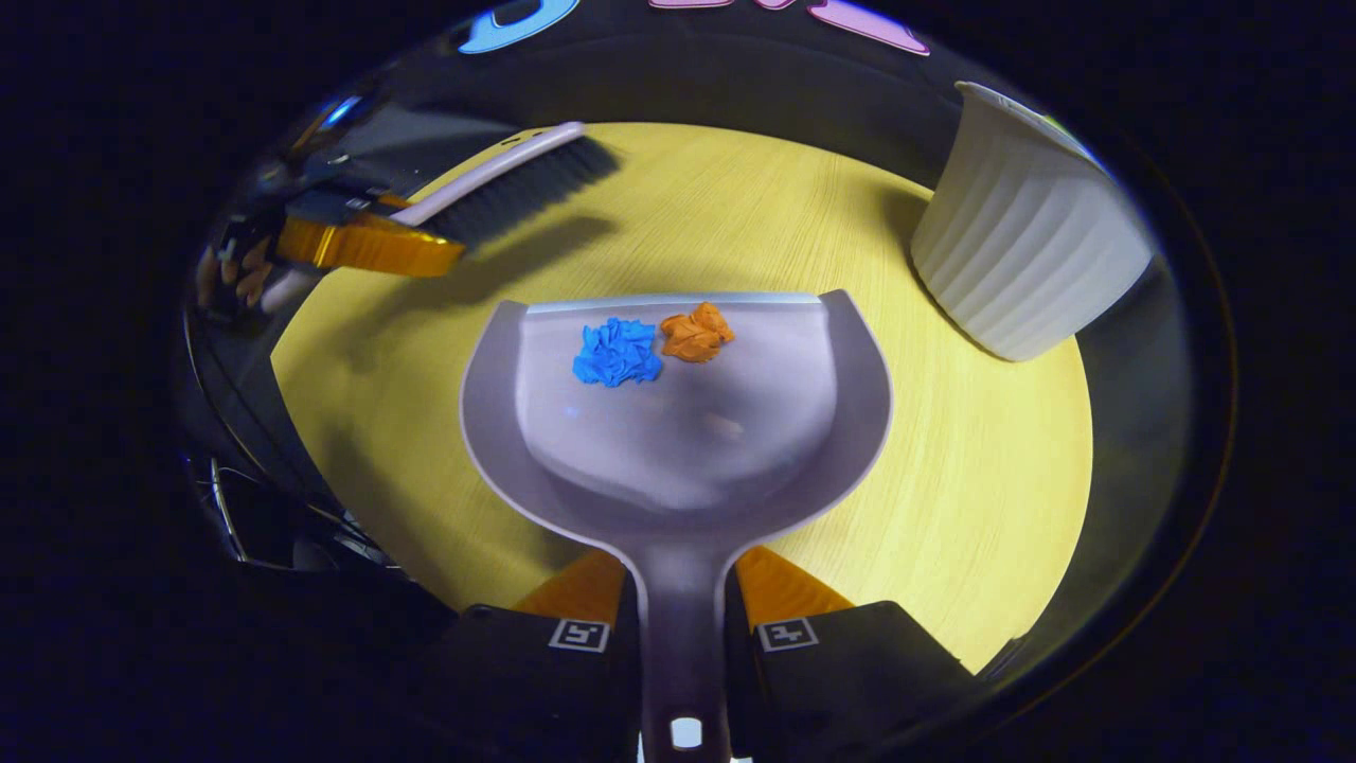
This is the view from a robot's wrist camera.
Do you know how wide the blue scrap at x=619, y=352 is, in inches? 1.5 inches
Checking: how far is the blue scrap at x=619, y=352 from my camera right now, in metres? 0.164 metres
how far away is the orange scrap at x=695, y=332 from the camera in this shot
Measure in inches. 6.3 inches
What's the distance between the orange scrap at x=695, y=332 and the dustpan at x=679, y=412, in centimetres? 4.4 centimetres
